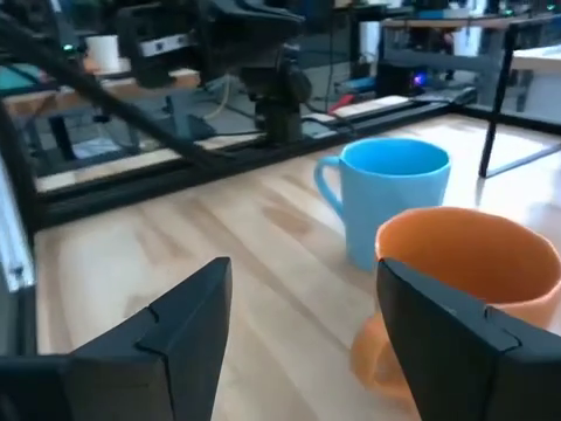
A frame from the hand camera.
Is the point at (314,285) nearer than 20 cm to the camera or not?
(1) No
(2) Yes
1
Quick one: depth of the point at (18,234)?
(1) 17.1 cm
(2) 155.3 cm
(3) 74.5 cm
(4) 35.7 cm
4
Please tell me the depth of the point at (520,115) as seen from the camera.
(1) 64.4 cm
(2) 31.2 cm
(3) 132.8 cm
1
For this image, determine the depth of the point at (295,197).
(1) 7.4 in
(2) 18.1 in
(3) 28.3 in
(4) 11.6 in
2
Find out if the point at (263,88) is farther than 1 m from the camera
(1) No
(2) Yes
1
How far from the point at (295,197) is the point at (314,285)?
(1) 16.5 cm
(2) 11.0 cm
1
